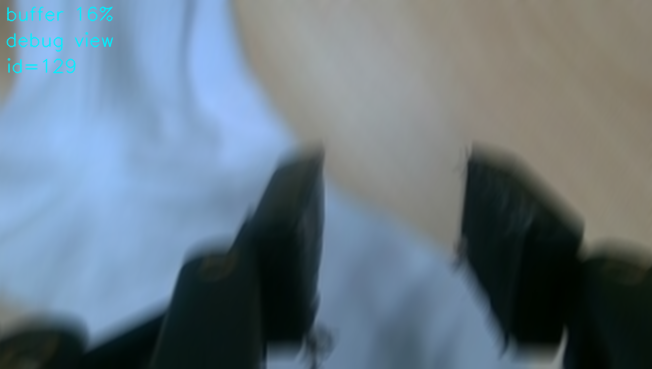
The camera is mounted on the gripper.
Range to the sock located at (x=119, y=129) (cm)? Around 16.8 centimeters
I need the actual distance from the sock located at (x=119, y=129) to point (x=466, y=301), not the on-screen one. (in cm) Around 14.3 centimeters
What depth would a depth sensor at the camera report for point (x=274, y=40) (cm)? Around 18.6 centimeters
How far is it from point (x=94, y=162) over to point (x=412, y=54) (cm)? Around 13.2 centimeters
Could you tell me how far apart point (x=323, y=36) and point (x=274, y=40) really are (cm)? Around 2.1 centimeters
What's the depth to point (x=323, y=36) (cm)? Around 18.9 centimeters
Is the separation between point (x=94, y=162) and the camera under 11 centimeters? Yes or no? No
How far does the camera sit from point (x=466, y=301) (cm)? Around 16.5 centimeters
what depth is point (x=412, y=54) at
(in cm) Around 19.0 centimeters
